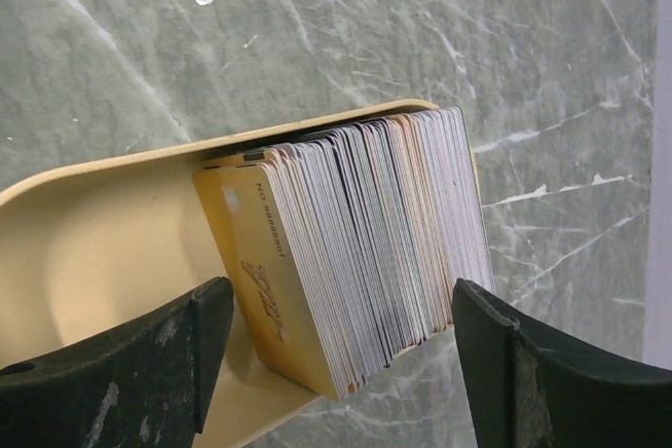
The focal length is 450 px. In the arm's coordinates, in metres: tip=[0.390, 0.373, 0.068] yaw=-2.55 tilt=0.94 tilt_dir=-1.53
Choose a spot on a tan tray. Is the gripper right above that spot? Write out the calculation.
Tan tray: pixel (70, 256)
Spot straight below the gripper: (341, 289)
Error right in the picture: about -0.074 m
Error up in the picture: about 0.010 m
Picture right, in the arm's axes = (cos(yaw), sin(yaw)) = (cos(-2.55), sin(-2.55)) = (-0.830, -0.558)
Picture up, in the arm's axes = (-sin(yaw), cos(yaw)) = (0.558, -0.830)
Move = error right * picture right + error up * picture up = -0.074 * (-0.830, -0.558) + 0.010 * (0.558, -0.830) = (0.067, 0.033) m
New position = tip + move = (0.390, 0.373) + (0.067, 0.033) = (0.457, 0.406) m
Distance to move = sqrt(0.067^2 + 0.033^2) = 0.075 m
Lined up (within 0.02 m)? 0.075 >= 0.02, so no
